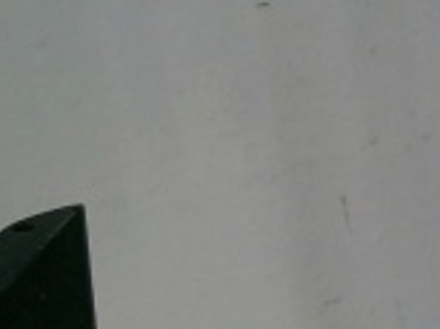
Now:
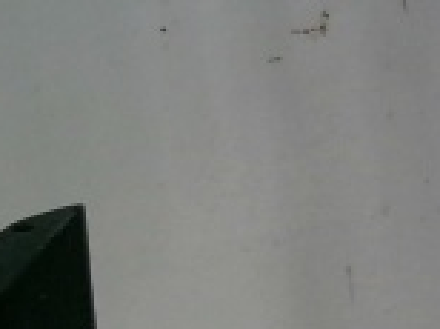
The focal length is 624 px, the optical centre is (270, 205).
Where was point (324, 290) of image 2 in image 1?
[321, 220]
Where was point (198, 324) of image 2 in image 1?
[206, 259]
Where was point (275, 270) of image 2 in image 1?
[275, 204]
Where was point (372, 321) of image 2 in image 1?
[368, 248]
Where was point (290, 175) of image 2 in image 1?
[283, 113]
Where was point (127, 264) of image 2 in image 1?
[136, 206]
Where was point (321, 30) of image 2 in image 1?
out of view
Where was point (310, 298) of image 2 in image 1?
[308, 229]
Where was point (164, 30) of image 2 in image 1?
out of view
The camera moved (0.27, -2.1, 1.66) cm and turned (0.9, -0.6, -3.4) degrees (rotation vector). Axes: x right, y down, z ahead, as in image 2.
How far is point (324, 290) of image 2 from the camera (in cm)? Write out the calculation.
Same point in image 1: (321, 220)
Lens distortion: small
Corrected for the turn = (321, 220) rotated by (-0.9, 0.6, 3.4) degrees = (326, 233)
Parallax in y = 233 − 290 = -57 px
Pixels from centre = 233 − 205 = 28 px
Depth = (focal length × move down − pixels from centre × move ahead) / parallax = (624 × (-2.1) − 28 × 1.66) / (-57) = (-1310.4 − 46.48) / (-57) = -1356.88 / (-57) = 23.8 cm
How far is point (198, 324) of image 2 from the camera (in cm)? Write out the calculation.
Same point in image 1: (206, 259)
Lens distortion: small
Corrected for the turn = (206, 259) rotated by (-0.9, 0.6, 3.4) degrees = (209, 265)
Parallax in y = 265 − 324 = -59 px
Pixels from centre = 265 − 205 = 60 px
Depth = (focal length × move down − pixels from centre × move ahead) / parallax = (624 × (-2.1) − 60 × 1.66) / (-59) = (-1310.4 − 99.6) / (-59) = -1410 / (-59) = 23.9 cm
